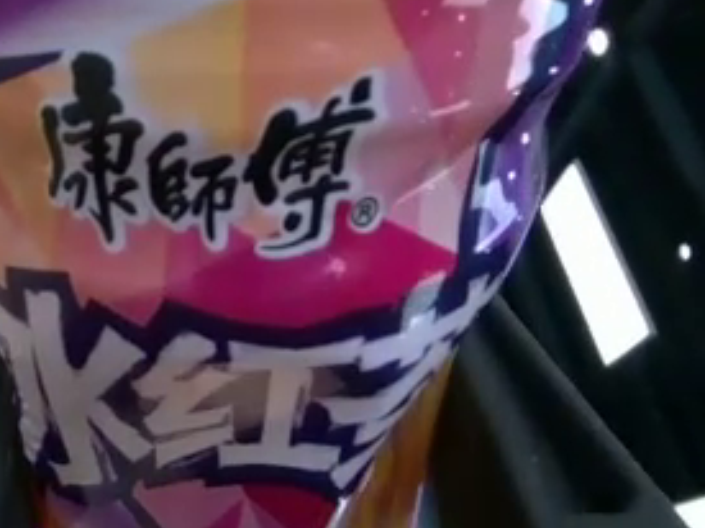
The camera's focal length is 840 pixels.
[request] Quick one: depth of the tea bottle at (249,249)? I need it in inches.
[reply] 2.6
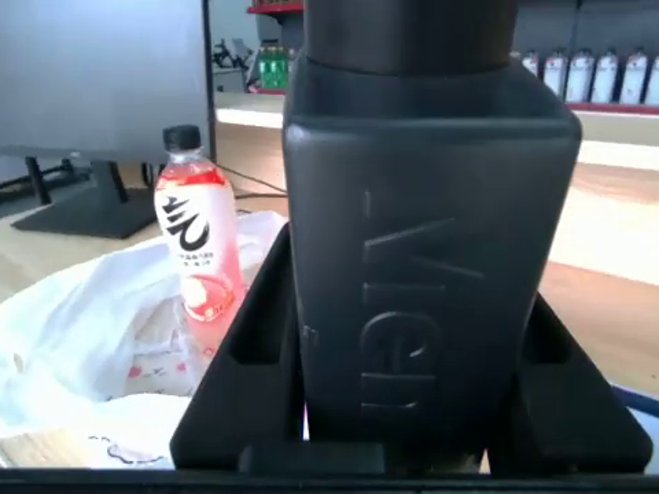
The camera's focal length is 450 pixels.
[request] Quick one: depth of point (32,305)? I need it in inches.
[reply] 16.0
